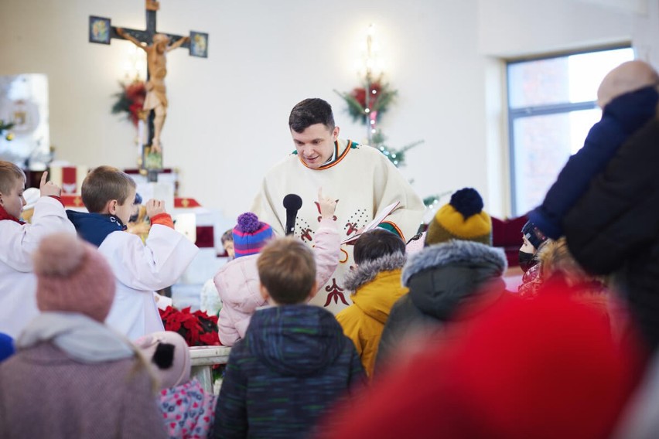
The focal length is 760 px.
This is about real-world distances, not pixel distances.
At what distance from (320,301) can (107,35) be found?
5.40 meters

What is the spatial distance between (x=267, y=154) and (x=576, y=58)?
444cm

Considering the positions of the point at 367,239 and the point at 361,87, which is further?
the point at 361,87

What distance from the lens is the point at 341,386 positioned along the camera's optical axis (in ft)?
7.11

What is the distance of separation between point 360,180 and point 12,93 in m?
7.57

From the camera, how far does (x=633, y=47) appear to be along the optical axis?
901 cm

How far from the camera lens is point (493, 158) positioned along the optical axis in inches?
405

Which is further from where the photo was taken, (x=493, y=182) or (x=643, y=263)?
(x=493, y=182)

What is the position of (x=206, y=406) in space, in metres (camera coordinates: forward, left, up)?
(2.38, 0.38, -0.59)

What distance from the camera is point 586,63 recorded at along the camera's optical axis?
9.75 m

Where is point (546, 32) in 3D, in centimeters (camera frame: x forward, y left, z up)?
(964, -276, 238)

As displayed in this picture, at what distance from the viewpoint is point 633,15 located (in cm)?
884

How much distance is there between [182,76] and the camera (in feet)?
36.6

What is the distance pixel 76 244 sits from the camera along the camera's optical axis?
1.93 metres

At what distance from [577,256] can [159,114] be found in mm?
7835

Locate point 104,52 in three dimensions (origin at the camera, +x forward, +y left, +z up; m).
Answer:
(11.15, 3.31, 2.46)

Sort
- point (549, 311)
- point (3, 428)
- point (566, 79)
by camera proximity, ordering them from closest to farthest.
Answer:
point (549, 311)
point (3, 428)
point (566, 79)

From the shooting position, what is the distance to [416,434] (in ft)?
3.67

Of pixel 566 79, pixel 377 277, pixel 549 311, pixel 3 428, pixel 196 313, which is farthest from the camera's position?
pixel 566 79

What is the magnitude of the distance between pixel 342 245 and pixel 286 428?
162cm

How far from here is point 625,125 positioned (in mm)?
2033

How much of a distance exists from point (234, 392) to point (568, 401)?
4.24ft

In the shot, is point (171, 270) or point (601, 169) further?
point (171, 270)
